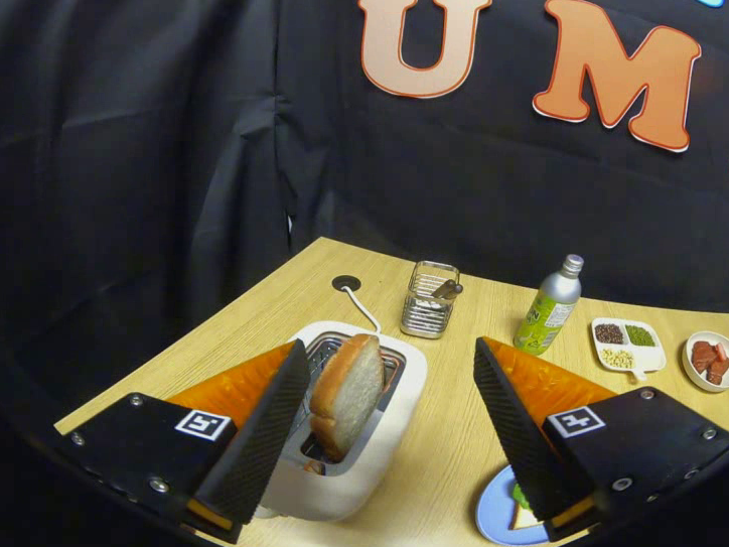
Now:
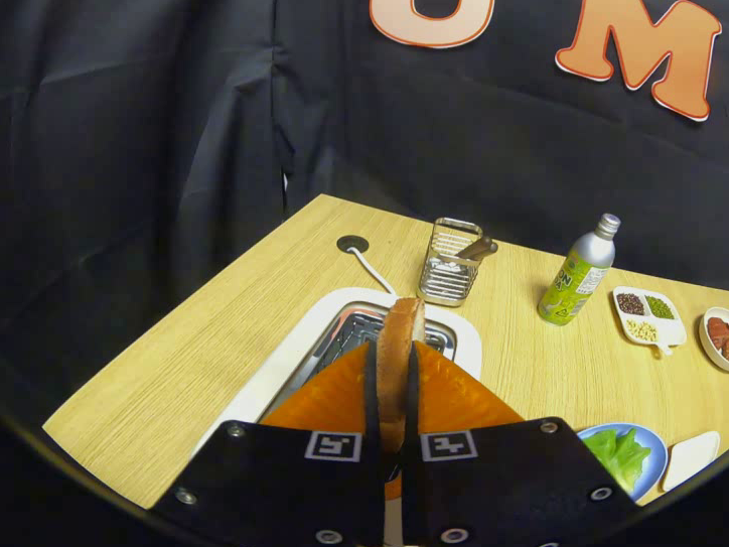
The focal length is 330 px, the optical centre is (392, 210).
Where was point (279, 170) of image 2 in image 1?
[284, 213]
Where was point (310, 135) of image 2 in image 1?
[312, 181]
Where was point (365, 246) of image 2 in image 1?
[357, 285]
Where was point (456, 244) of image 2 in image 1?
[434, 283]
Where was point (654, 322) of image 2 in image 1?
[632, 350]
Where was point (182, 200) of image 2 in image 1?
[194, 239]
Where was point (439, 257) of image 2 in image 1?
[417, 296]
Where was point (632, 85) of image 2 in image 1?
[609, 123]
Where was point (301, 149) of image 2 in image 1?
[304, 194]
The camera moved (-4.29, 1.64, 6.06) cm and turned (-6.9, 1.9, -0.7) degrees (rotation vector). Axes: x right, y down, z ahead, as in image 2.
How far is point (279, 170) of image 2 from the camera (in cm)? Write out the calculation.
Match in image 1: (284, 213)
Lens distortion: too large to triangulate
Estimated depth: about 91.8 cm
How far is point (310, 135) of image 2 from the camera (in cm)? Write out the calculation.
Match in image 1: (312, 181)
Lens distortion: too large to triangulate
Estimated depth: about 90.4 cm
